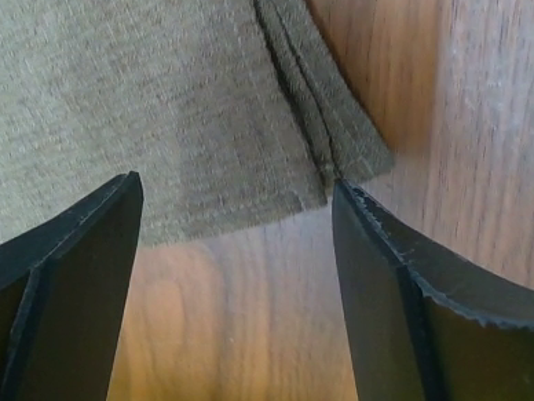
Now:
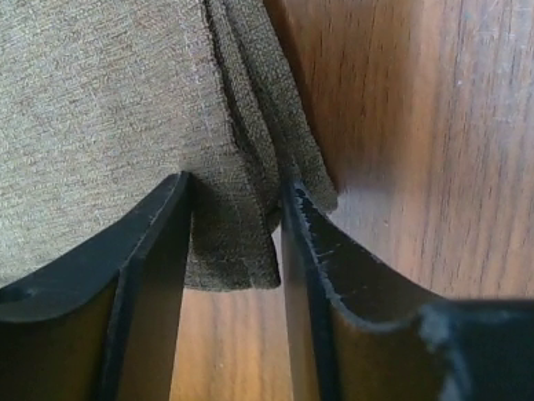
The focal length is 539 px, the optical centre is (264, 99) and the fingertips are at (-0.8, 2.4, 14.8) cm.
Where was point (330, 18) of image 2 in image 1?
out of view
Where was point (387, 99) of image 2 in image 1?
[389, 67]
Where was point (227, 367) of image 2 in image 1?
[237, 341]
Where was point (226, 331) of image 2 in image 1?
[237, 302]
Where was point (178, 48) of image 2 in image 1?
[216, 17]
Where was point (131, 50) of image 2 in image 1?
[160, 25]
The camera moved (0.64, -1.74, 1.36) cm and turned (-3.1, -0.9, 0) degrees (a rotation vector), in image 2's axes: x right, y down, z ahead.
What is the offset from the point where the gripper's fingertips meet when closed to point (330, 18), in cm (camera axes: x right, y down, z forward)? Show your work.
Same point in image 1: out of view, so can't triangulate
Depth: about 13.5 cm
Right of the camera = (x - centre x) * depth / focal length = (330 - 264) * 13.5 / 539 = 1.7 cm
Down from the camera = (y - centre y) * depth / focal length = (18 - 99) * 13.5 / 539 = -2.0 cm
Offset = (right, down, depth) - fingertips = (1.7, -2.0, 13.5) - (-0.8, 2.4, 14.8) = (2.5, -4.4, -1.3) cm
Between the fingers? no
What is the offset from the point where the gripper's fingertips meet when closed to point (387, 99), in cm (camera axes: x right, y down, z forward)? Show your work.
Same point in image 1: (389, 67)
Lens distortion: small
With the camera's turn undone = (389, 67) rotated by (3.1, 0.9, 0) degrees = (399, 37)
Parallax in y = 37 - 99 = -62 px
Pixels from centre = 37 - 99 = -62 px
Depth = (focal length * move down - pixels from centre * move ahead) / parallax = (539 * (-1.74) - (-62) * 1.36) / (-62) = (-937.86 - (-84.32)) / (-62) = -853.54 / (-62) = 13.8 cm
Right of the camera = (x - centre x) * depth / focal length = (387 - 264) * 13.8 / 539 = 3.1 cm
Down from the camera = (y - centre y) * depth / focal length = (99 - 99) * 13.8 / 539 = 0.0 cm
Offset = (right, down, depth) - fingertips = (3.1, 0.0, 13.8) - (-0.8, 2.4, 14.8) = (3.9, -2.4, -1.0) cm
Between the fingers? no
